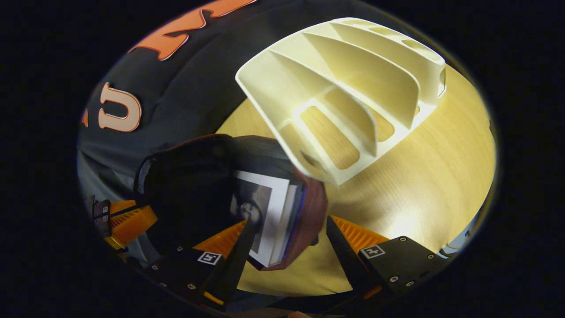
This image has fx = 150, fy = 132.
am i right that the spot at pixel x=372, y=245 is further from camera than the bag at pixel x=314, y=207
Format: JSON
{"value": false}
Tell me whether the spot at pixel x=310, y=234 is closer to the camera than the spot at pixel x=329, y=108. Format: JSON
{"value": true}
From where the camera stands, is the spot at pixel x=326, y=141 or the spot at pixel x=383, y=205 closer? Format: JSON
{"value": "spot at pixel x=383, y=205"}
